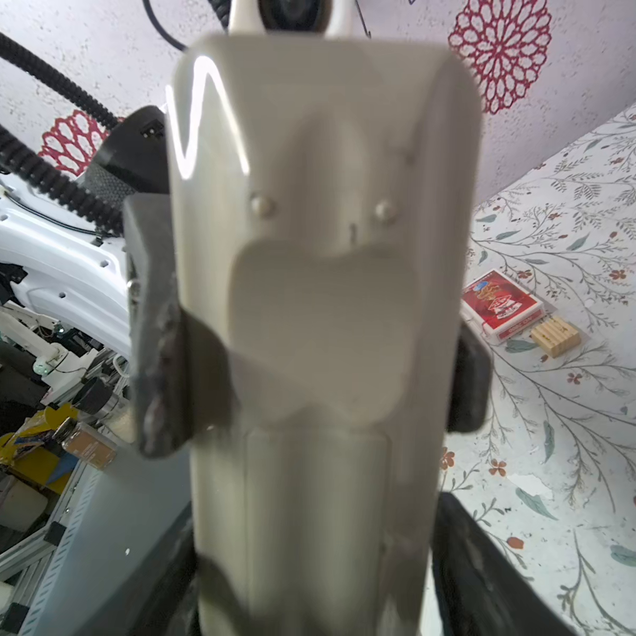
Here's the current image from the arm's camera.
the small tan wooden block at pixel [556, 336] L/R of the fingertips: right
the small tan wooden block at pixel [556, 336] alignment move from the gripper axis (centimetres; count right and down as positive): (22.6, 8.8)
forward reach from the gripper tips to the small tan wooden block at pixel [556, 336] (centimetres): 22.9
